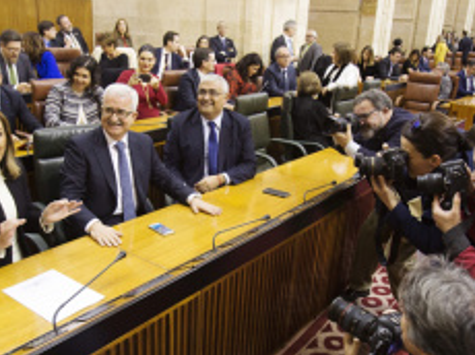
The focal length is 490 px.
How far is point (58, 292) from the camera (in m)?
1.681
